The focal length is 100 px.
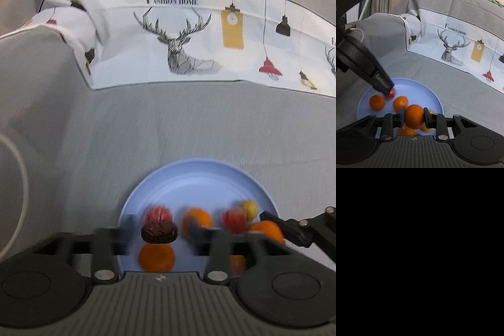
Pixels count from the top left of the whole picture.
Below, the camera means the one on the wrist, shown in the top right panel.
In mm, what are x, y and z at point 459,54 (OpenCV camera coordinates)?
(209, -156, 469)

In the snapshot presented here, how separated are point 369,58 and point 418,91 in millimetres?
206

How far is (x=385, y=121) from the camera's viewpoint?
75 mm

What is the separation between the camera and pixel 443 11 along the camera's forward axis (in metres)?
0.42

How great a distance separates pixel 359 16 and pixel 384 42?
69.4 centimetres

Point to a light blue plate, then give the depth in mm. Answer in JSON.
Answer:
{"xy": [415, 87], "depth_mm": 272}

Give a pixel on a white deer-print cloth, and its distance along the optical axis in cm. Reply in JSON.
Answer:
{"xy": [454, 45], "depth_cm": 47.7}

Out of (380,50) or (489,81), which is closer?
(380,50)

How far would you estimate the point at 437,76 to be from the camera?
353 mm

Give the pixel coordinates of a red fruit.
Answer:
(391, 93)

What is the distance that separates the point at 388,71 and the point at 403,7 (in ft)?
1.74

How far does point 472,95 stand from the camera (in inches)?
12.31

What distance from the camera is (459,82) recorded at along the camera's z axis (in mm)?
348

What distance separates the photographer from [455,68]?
0.42 m

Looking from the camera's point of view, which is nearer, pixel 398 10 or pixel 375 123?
pixel 375 123

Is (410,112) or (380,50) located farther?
(380,50)

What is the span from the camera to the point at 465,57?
0.46m

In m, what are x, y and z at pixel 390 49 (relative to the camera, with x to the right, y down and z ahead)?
(-0.118, -0.140, 0.357)

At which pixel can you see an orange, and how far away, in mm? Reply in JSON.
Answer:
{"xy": [414, 116], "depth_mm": 114}

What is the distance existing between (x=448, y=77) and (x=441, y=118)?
295mm

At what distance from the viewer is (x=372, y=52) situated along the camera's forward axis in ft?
0.92
